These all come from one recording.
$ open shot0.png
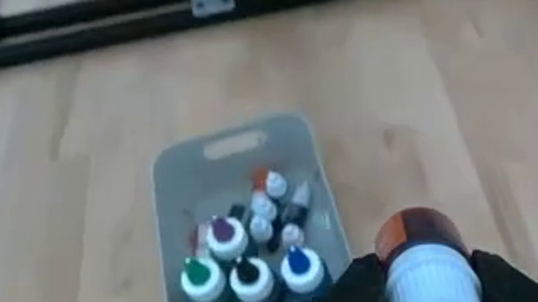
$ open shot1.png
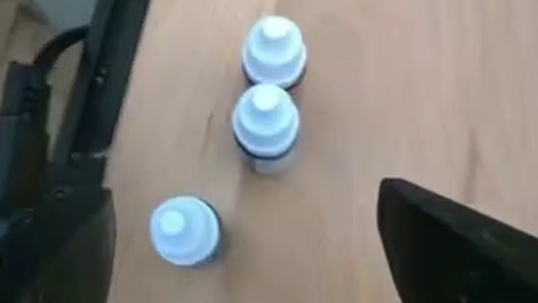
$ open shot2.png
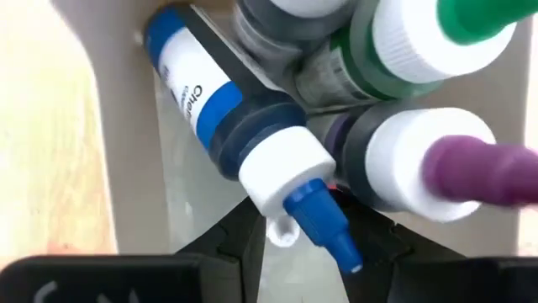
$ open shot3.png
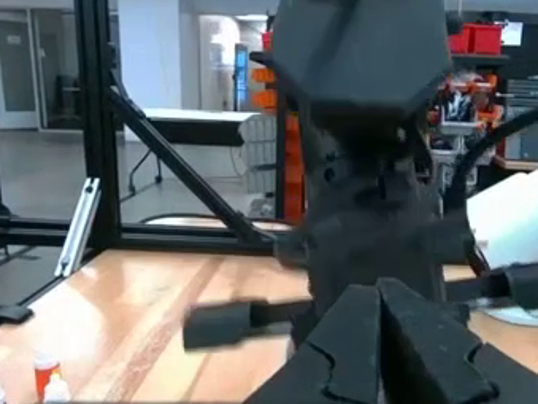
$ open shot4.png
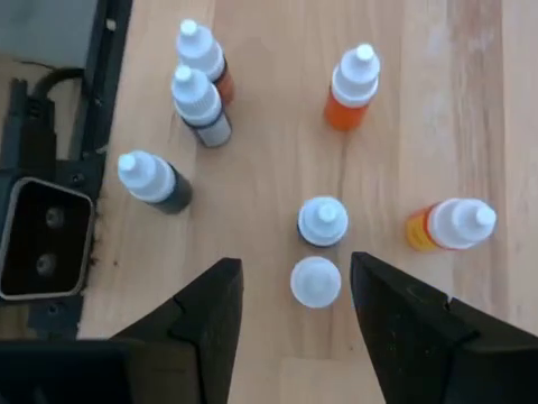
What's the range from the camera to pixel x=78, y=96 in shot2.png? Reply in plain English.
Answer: Relative to the camera, pixel x=78, y=96 in shot2.png sits at a depth of 140 mm.
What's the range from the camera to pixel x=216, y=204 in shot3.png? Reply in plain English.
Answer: The camera is separated from pixel x=216, y=204 in shot3.png by 767 mm.
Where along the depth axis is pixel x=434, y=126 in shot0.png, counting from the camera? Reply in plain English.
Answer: The camera is separated from pixel x=434, y=126 in shot0.png by 543 mm.
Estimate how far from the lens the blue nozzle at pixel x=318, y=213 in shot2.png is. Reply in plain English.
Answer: The blue nozzle at pixel x=318, y=213 in shot2.png is at a depth of 74 mm.
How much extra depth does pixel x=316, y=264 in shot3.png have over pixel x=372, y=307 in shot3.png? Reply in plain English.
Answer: Along the viewing axis, pixel x=316, y=264 in shot3.png lies beyond pixel x=372, y=307 in shot3.png by 112 mm.
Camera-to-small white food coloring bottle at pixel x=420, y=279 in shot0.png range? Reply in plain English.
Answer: In camera coordinates, the small white food coloring bottle at pixel x=420, y=279 in shot0.png has a depth of 83 mm.
